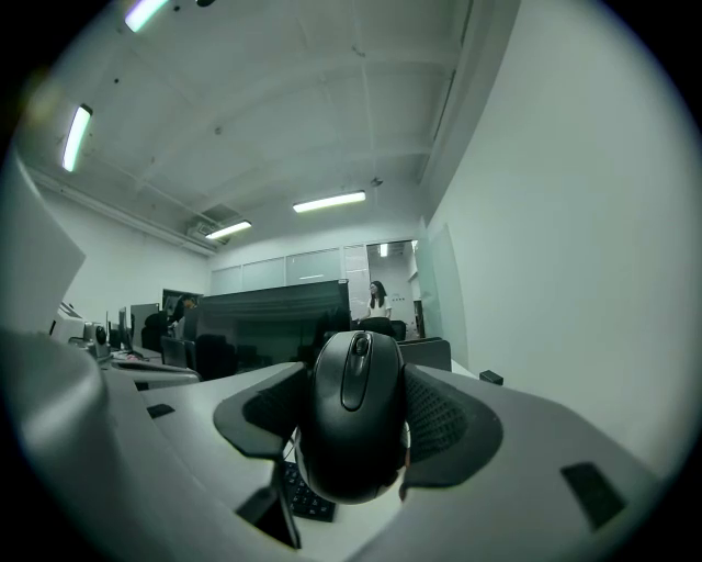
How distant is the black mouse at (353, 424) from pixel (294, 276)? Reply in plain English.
In the real scene, pixel (294, 276) and the black mouse at (353, 424) are separated by 3.64 meters, point to point.
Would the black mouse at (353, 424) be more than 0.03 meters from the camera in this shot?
yes
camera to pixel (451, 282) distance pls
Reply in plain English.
From the viewpoint of this photo, pixel (451, 282) is 2.25 meters away.
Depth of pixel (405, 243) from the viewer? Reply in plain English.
The camera's distance to pixel (405, 243) comes out to 3.44 meters.
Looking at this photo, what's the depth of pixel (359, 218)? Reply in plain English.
Along the camera's viewing axis, pixel (359, 218) is 3.51 meters out.
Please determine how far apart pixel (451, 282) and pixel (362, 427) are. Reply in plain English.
Measured in 3D, the distance from pixel (451, 282) to pixel (362, 427) is 2.63 meters.
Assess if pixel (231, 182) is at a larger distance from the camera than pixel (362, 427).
yes
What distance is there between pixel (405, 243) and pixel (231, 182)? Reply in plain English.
The 3D distance between pixel (405, 243) and pixel (231, 182) comes to 3.95 meters.
